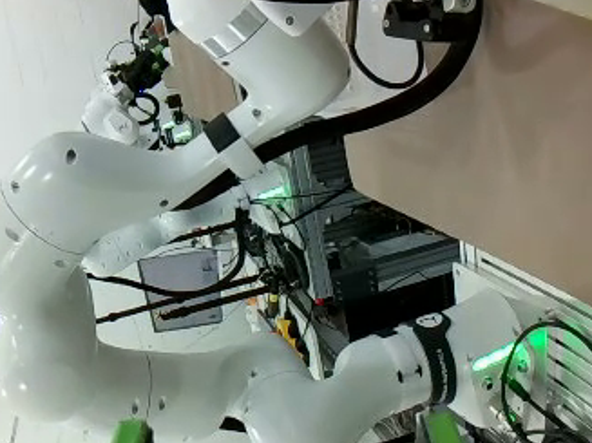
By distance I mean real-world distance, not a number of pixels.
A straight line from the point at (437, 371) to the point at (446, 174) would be 26.7 cm long.
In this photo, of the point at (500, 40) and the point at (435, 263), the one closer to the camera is the point at (500, 40).
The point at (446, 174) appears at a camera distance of 69.9 cm.
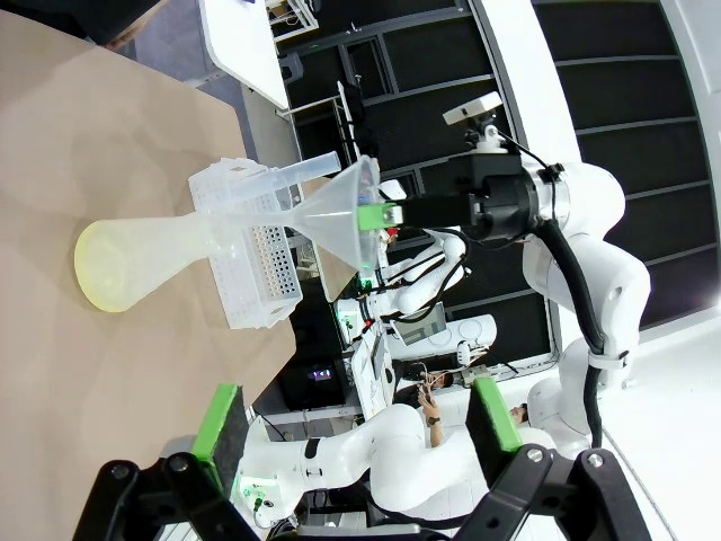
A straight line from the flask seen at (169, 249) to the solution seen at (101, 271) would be 8.9 cm long.
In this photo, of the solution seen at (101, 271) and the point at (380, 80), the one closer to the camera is the solution seen at (101, 271).
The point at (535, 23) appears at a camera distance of 379.0 cm.
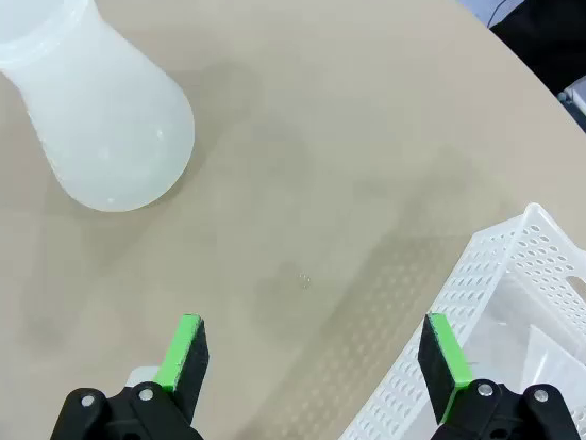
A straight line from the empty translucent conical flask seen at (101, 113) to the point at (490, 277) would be 23.1 cm long.
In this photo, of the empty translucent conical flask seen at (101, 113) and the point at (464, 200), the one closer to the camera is the empty translucent conical flask seen at (101, 113).
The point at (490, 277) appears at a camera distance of 21.4 cm.
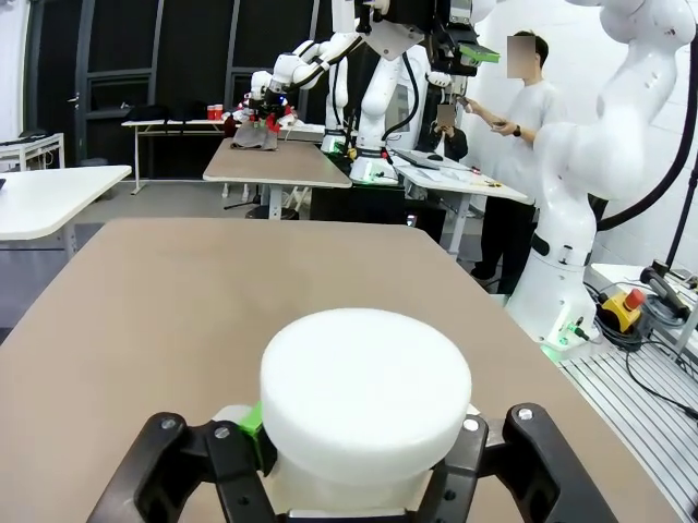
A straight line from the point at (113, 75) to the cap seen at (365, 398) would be 514.0 cm long.
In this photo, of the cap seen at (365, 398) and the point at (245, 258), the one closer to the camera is the cap seen at (365, 398).
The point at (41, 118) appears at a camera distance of 374.0 cm.
